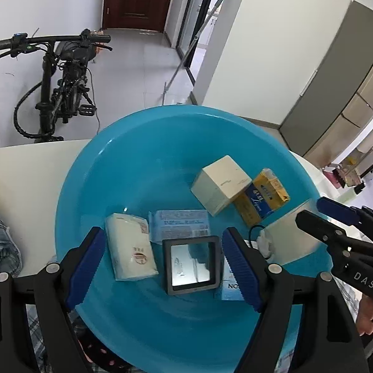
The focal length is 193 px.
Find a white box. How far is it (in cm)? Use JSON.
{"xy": [221, 184], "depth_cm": 24.5}
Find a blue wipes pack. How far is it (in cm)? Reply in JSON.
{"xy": [180, 224], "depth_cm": 23.8}
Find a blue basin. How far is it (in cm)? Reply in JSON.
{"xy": [151, 154], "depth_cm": 26.2}
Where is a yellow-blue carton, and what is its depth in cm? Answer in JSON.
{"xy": [263, 196], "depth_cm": 24.4}
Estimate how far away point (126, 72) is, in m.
1.856
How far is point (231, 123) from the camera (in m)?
0.275
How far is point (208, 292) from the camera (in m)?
0.213
